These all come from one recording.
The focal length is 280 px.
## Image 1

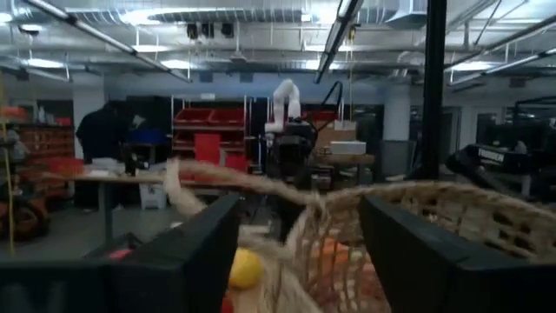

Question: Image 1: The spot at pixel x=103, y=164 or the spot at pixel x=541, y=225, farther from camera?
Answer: The spot at pixel x=103, y=164.

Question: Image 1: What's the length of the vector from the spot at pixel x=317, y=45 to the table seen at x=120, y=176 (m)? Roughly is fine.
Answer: About 3.3 m.

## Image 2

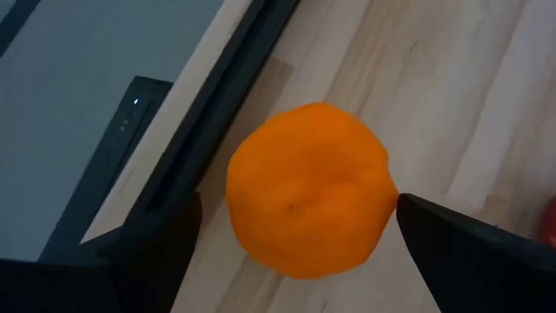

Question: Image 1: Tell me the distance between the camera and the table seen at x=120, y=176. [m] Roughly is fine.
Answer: About 2.5 m.

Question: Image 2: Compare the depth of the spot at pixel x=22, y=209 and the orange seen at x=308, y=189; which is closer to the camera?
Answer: The orange seen at x=308, y=189.

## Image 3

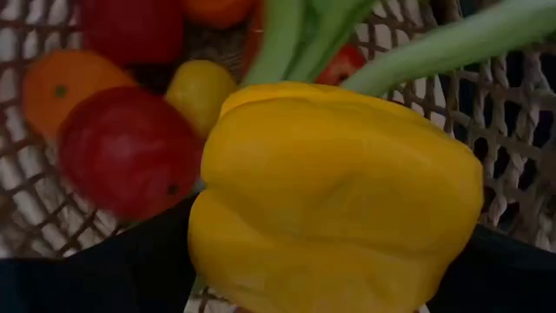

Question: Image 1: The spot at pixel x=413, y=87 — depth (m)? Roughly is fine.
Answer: About 4.7 m.

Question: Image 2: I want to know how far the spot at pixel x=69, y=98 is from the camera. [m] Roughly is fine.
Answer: About 1.0 m.

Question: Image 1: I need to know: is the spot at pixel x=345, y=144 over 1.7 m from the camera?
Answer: Yes.

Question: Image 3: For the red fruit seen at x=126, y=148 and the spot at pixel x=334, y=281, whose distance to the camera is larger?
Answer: The red fruit seen at x=126, y=148.

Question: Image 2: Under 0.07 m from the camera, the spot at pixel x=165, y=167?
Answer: No.

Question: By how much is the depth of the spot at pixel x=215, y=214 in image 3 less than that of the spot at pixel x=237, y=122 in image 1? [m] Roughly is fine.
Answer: 4.7 m.

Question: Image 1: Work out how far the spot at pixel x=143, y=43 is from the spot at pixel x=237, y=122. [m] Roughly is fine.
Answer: About 1.9 m.

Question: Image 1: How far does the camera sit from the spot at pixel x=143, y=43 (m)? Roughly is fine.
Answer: About 4.3 m.

